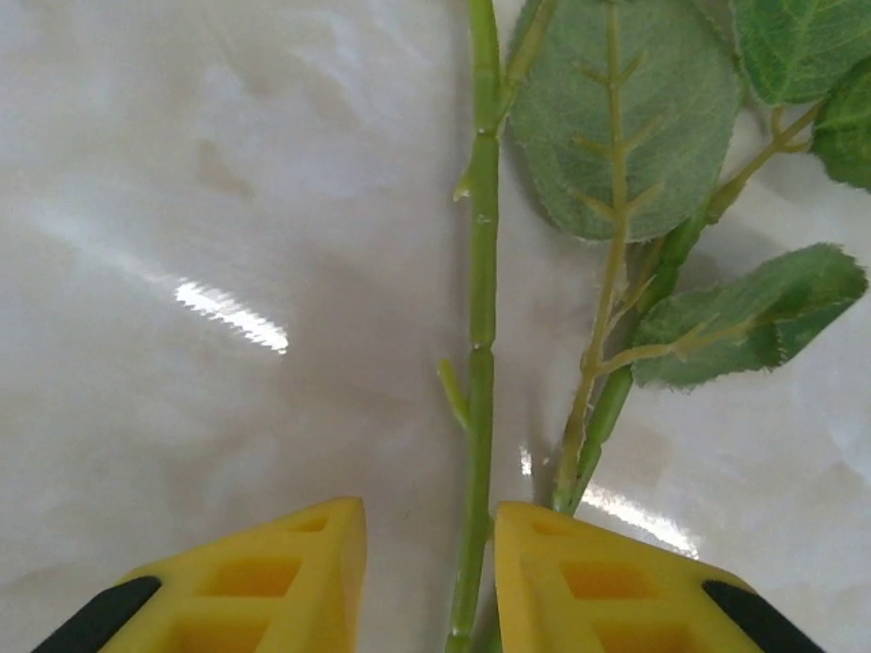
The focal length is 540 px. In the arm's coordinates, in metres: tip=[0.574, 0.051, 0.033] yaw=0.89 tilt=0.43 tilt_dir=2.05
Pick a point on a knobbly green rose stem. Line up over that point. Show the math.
Knobbly green rose stem: at (494, 91)
Spot straight below the gripper: (419, 501)
Offset right in the picture ≈ 0.012 m
Offset up in the picture ≈ 0.076 m
Picture right, in the arm's axes = (cos(yaw), sin(yaw)) = (cos(0.89), sin(0.89)) = (0.629, 0.777)
Picture up, in the arm's axes = (-sin(yaw), cos(yaw)) = (-0.777, 0.629)
Move = offset right * picture right + offset up * picture up = 0.012 * (0.629, 0.777) + 0.076 * (-0.777, 0.629) = (-0.052, 0.057) m
Target = tip + move = (0.574, 0.051) + (-0.052, 0.057) = (0.522, 0.108) m
Length of the move = sqrt((-0.052)^2 + 0.057^2) = 0.077 m
Lined up before the move (within 0.02 m)? 0.077 >= 0.02, so no
